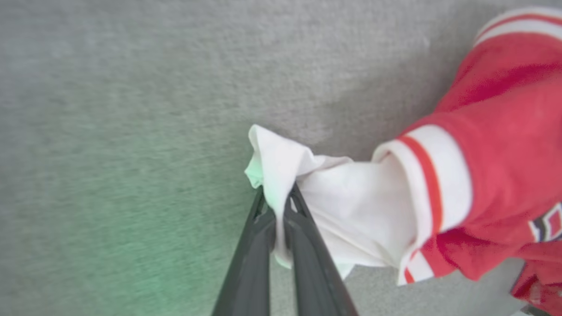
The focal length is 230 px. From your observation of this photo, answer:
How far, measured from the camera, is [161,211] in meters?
0.098

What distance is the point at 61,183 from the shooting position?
0.287ft

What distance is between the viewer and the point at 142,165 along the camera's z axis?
92 mm

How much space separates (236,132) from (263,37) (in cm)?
4.1

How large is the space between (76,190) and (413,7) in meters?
0.169

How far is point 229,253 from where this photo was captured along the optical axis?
10.8 cm

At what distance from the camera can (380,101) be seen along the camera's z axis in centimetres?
10.8

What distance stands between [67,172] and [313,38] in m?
0.115

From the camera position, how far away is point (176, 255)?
103 mm

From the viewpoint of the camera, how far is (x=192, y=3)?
0.278ft

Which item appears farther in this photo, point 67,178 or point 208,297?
point 208,297

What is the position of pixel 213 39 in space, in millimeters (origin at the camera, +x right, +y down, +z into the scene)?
(-27, -48, 89)

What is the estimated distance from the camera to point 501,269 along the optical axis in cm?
17.3

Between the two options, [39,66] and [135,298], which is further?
[135,298]

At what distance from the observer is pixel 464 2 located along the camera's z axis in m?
0.107

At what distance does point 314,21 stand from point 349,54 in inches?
0.83

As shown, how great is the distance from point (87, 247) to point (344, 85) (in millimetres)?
133

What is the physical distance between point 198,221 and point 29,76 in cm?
8.6

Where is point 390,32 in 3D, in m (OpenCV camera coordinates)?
(0.051, -0.059, 0.102)

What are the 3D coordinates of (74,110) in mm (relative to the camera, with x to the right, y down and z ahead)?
(-80, -18, 84)
